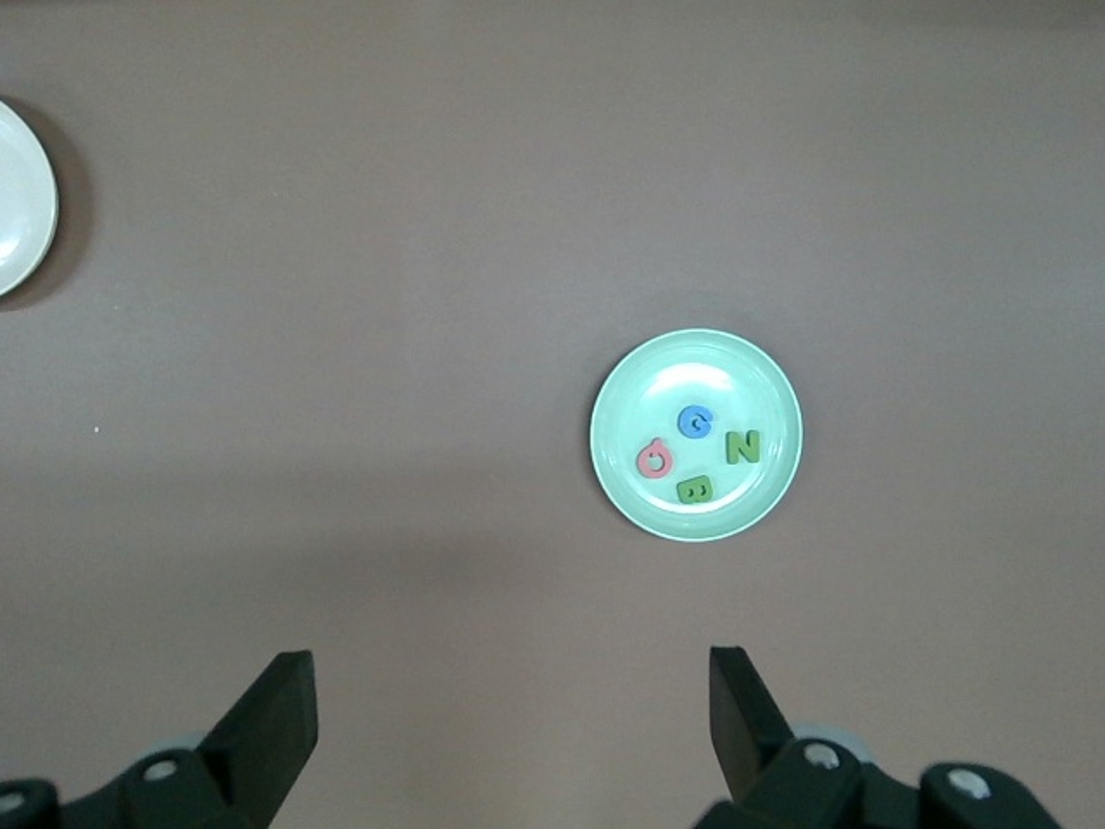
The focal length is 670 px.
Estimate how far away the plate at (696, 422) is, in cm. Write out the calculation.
Actual size ≈ 19.6 cm
Edges: (696, 330), (696, 541)
Size in pixels = 541 - 330 = 211 px
Distance from the camera = focal length * actual size / size in pixels = 670 * 19.6 / 211 = 62.2 cm
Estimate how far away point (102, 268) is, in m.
0.62
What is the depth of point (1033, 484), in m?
0.65
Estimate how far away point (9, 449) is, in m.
0.63
